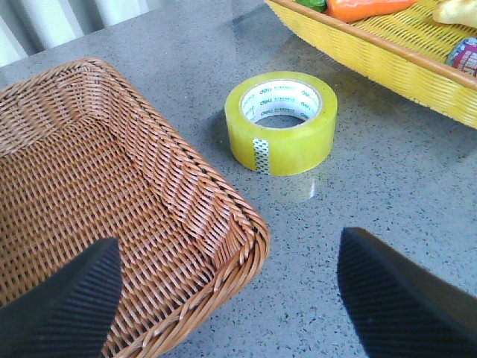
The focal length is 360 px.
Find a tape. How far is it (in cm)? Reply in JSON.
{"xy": [288, 151], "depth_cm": 33.5}
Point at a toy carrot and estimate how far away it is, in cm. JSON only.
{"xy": [350, 11], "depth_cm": 50.4}
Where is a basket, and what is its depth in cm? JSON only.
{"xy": [95, 167], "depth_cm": 37.9}
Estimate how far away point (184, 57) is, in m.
0.533
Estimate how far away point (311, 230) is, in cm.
31.2
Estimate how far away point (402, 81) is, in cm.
38.4
